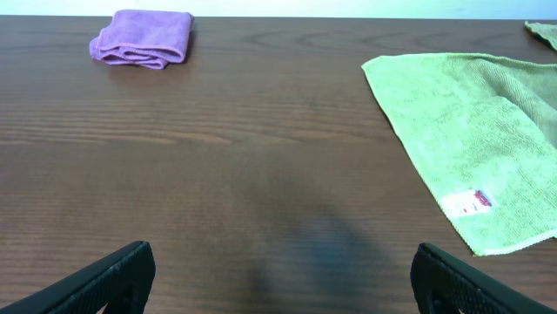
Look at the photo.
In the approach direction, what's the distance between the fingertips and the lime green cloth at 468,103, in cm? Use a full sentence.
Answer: The remaining forward travel before the fingers are even with the lime green cloth at 468,103 is 29.3 centimetres.
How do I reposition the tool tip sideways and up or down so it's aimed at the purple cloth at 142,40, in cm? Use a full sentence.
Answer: You point straight at the purple cloth at 142,40 after moving 19.9 centimetres left and 4.6 centimetres up.
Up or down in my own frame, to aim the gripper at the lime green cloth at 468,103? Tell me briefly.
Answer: Go down.
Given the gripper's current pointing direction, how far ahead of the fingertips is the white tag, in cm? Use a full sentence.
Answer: To be level with the white tag, the gripper must still advance 14.6 centimetres.
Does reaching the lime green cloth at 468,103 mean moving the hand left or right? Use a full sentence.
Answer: Aligning the TCP with the lime green cloth at 468,103 requires a shift to the right.
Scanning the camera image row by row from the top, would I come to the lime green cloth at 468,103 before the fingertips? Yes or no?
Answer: Yes.
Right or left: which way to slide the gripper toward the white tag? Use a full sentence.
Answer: To line up with the white tag, the gripper must shift right.
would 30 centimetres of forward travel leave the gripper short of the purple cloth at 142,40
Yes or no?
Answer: yes
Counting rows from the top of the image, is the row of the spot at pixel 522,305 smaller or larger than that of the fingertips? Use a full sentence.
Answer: The row number is larger for the spot at pixel 522,305.
